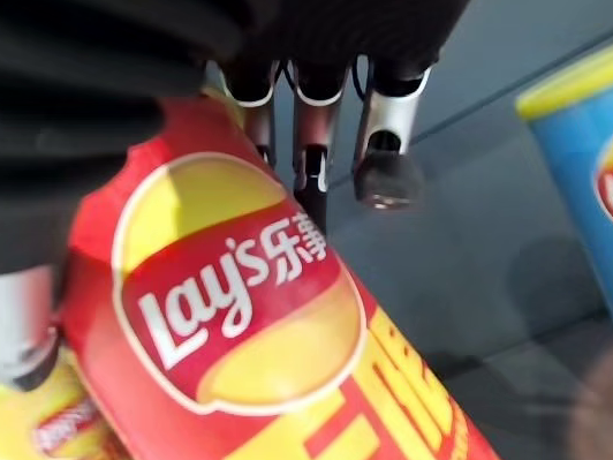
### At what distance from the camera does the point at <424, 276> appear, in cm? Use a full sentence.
From where the picture was taken, the point at <424, 276> is about 34.3 cm away.

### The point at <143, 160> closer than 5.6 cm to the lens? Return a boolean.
false

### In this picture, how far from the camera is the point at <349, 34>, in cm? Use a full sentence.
The point at <349, 34> is at a depth of 6.9 cm.

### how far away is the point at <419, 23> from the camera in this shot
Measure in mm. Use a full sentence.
In camera coordinates, the point at <419, 23> has a depth of 69 mm.

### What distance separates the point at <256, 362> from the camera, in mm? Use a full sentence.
In this image, the depth of the point at <256, 362> is roughly 72 mm.

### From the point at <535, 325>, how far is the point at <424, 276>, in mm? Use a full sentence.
The point at <424, 276> lies at a distance from the point at <535, 325> of about 106 mm.

